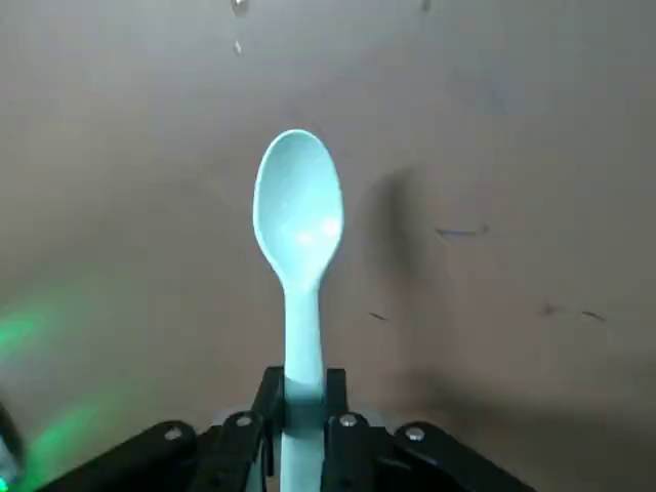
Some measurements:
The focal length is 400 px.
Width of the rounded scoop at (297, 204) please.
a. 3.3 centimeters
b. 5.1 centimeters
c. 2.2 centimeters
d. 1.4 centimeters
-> a
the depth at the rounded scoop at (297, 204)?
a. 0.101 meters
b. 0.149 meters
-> b
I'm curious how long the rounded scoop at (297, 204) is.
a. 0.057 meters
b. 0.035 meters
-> a
